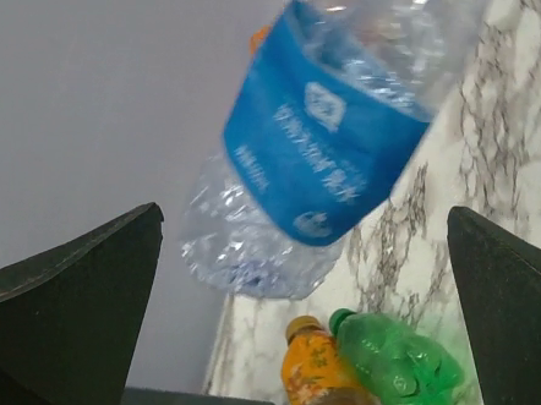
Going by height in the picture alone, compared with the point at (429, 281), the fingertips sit higher.
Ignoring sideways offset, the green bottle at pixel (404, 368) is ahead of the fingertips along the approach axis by 20 mm.
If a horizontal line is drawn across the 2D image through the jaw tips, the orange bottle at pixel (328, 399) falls below it.
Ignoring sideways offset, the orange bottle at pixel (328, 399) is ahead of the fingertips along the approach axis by 22 mm.
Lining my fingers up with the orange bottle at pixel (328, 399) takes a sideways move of 9 mm right.
